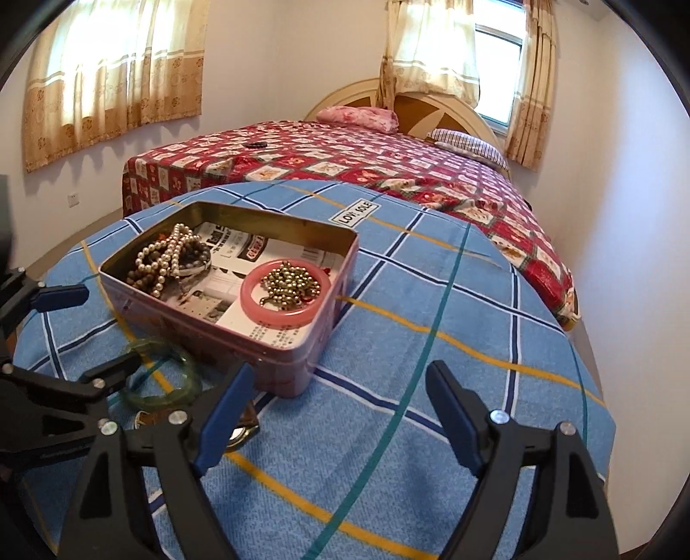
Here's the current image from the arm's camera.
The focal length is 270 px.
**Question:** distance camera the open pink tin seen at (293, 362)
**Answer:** About 0.135 metres.

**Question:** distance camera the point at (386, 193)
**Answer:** About 0.484 metres.

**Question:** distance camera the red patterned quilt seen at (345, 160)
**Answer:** About 0.650 metres.

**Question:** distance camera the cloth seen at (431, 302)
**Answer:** About 0.241 metres.

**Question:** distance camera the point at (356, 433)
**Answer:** About 0.142 metres.

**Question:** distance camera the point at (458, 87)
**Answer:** About 1.517 metres.

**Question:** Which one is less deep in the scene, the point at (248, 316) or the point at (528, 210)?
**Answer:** The point at (248, 316).

